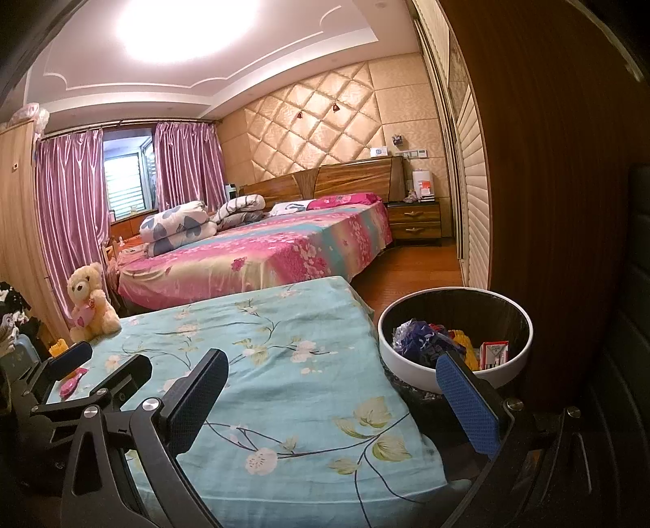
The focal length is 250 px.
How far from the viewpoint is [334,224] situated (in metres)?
1.292

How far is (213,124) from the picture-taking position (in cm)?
271.5

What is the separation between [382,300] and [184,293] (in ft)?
3.419

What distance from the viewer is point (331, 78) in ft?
6.896

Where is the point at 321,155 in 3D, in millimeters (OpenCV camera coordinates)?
(-108, -1385, 2530)

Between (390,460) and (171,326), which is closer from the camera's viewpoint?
(390,460)

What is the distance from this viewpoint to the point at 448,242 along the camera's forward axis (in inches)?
86.10

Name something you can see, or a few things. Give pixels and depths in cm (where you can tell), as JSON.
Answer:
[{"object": "crumpled blue wrapper", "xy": [423, 339], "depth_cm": 25.2}, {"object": "white-rimmed trash bin", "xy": [410, 364]}, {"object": "red-and-white box", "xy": [494, 353], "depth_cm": 24.5}]

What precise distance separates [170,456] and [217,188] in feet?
11.461

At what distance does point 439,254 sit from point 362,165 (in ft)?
3.747

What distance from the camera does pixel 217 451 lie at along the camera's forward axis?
181 mm

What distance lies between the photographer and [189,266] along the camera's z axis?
1.019 metres

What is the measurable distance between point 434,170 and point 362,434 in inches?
98.88

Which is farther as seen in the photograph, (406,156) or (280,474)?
(406,156)

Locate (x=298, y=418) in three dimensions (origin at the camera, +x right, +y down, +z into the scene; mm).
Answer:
(-31, 130, 215)

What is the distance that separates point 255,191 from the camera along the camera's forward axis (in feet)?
9.431

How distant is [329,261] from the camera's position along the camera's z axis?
1156 millimetres

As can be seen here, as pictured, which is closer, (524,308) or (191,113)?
(524,308)
